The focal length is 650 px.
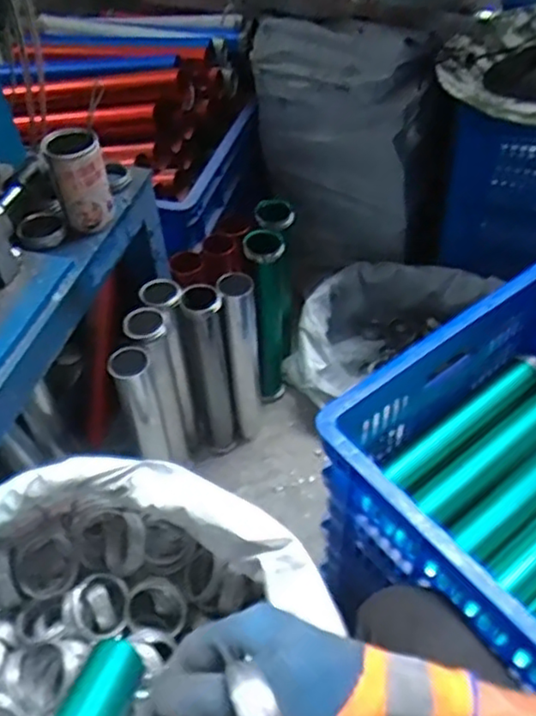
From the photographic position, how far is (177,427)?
3.424 ft

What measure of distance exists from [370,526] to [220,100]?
784 millimetres

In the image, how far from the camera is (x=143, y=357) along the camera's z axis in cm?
86.2

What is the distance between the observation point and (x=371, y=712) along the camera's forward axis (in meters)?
0.350

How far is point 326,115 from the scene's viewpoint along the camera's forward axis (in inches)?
43.67

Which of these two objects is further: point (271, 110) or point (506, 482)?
point (271, 110)

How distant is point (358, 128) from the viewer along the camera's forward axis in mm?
1109

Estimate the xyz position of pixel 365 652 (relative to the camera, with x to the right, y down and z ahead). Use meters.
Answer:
(0.055, 0.164, 0.381)

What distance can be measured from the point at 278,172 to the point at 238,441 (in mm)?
496

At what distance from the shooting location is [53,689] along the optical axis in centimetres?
61.5

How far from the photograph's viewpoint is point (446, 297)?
1.175 metres

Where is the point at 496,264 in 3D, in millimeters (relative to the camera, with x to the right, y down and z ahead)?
(410, -168, 1169)

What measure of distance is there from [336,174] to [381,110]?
0.440 ft

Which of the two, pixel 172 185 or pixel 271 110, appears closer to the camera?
pixel 172 185

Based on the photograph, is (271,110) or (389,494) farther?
(271,110)

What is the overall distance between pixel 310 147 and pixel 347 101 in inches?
4.06

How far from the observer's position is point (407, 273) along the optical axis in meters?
1.196

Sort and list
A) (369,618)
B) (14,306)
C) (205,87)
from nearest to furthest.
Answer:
1. (369,618)
2. (14,306)
3. (205,87)

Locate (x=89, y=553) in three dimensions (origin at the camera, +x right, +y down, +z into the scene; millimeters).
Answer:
(-176, 191, 656)

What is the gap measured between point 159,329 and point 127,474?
0.325m

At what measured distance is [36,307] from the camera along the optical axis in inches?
27.54

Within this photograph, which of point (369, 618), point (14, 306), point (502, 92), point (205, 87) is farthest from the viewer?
point (205, 87)

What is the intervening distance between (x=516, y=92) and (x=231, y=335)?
555 mm
